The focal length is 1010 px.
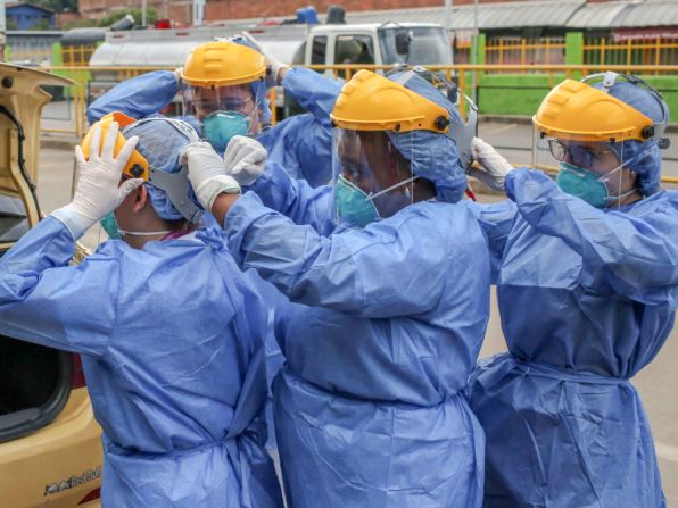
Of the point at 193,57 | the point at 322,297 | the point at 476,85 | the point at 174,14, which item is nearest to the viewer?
the point at 322,297

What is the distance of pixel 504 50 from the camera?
23.3m

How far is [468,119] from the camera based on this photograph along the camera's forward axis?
2.73 metres

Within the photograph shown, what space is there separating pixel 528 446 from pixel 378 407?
0.74 meters

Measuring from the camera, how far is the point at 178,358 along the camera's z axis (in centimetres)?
239

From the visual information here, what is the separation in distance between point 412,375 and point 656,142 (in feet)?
3.75

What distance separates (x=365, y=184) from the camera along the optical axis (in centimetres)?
259

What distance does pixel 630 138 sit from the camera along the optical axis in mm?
2919

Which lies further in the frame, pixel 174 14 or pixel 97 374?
pixel 174 14

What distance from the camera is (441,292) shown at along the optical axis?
2404 millimetres

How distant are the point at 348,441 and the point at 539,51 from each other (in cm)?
2214

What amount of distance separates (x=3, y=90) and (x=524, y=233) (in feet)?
5.43

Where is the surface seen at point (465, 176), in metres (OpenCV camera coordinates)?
(0.34, -0.20, 2.69)

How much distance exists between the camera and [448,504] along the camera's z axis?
2.47 meters

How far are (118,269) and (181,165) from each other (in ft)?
1.00

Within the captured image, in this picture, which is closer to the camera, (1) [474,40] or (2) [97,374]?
(2) [97,374]

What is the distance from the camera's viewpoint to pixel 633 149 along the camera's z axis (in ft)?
9.67

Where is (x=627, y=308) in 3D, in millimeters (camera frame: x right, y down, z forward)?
(806, 153, 2847)

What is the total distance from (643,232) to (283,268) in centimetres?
101

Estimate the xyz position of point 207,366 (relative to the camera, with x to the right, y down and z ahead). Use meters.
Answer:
(-0.32, 0.27, 2.44)

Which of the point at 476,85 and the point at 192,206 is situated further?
the point at 476,85

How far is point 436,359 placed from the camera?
2.45m

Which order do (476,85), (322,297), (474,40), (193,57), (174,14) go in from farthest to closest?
(174,14) → (474,40) → (476,85) → (193,57) → (322,297)
